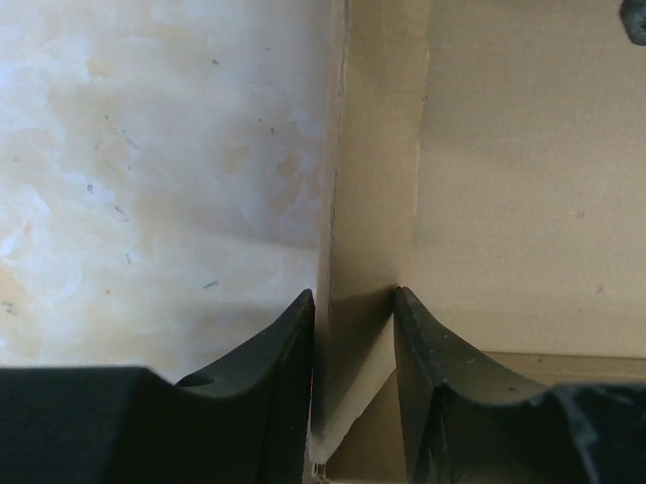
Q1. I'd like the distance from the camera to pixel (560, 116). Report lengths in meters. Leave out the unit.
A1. 0.148

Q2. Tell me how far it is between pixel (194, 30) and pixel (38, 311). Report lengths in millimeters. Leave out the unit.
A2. 130

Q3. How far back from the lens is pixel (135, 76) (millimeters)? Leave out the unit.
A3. 152

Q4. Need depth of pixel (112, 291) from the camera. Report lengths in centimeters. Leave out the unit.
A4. 18.3

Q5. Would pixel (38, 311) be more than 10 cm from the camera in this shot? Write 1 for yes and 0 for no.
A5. 1

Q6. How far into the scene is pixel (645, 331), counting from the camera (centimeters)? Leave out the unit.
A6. 17.8

